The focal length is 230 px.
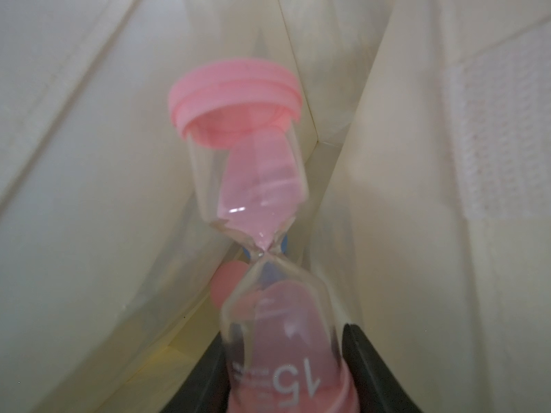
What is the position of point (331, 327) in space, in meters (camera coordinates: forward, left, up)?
(0.082, -0.020, -0.041)

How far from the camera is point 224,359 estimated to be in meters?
0.077

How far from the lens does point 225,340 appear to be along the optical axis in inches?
3.26

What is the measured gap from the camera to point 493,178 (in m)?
0.057

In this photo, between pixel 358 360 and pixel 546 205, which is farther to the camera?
pixel 358 360

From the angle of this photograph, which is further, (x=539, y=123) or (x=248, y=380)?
(x=248, y=380)

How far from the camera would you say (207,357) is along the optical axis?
7.7cm

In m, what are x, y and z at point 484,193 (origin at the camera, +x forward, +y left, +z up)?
(0.059, -0.056, 0.003)

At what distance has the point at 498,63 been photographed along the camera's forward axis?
54 millimetres

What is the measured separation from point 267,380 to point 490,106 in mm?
96

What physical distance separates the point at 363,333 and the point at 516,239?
54 mm

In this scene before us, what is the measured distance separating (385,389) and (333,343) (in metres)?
0.022

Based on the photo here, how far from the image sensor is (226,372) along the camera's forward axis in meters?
0.077

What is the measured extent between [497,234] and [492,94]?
0.034 meters

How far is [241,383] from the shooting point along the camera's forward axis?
7.5 centimetres

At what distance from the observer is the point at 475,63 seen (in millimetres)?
57
